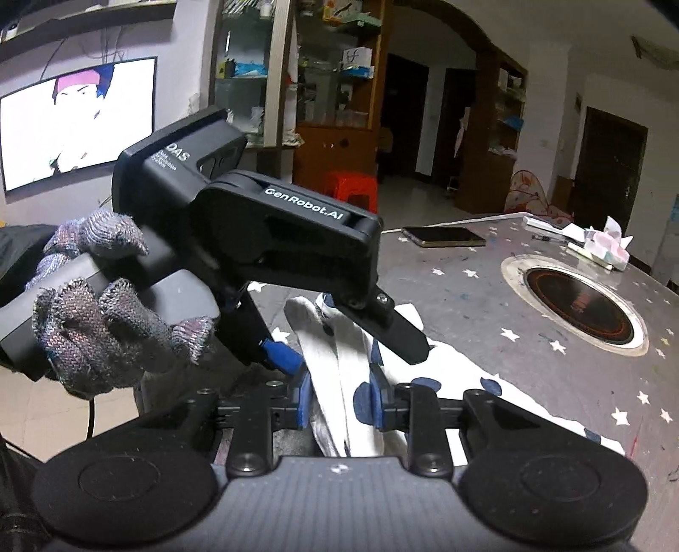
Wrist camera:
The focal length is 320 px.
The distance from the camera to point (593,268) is 58.2 centimetres.
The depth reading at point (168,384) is 21.5 centimetres.
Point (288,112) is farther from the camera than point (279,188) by 159.7 centimetres.
